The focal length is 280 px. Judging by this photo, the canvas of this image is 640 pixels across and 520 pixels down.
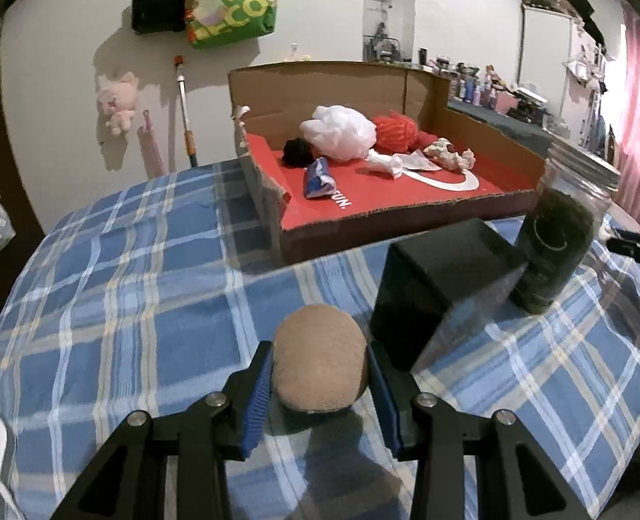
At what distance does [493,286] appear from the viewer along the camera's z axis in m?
0.101

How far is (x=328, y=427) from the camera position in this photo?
0.113 m

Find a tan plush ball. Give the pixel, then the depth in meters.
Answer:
(320, 368), 0.099 meters

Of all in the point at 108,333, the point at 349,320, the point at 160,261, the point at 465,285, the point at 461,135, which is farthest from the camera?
the point at 461,135

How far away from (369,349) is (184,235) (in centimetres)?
19.9

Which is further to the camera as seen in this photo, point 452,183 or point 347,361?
point 452,183

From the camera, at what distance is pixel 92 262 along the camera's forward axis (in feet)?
0.670

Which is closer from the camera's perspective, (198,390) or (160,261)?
(198,390)

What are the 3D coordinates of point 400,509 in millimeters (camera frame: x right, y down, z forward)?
(36, 109, 79)

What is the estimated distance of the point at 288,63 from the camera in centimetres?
30.7

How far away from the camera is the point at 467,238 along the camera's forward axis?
120 millimetres

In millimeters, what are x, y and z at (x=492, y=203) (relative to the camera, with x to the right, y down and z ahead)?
(167, -57, 224)

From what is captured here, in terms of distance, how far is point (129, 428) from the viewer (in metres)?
0.054

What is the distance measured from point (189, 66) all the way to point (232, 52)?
7.21 inches

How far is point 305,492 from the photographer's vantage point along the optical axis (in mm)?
87

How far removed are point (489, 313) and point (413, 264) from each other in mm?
66

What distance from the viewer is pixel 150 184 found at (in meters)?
0.338

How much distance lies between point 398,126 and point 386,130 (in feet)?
0.063
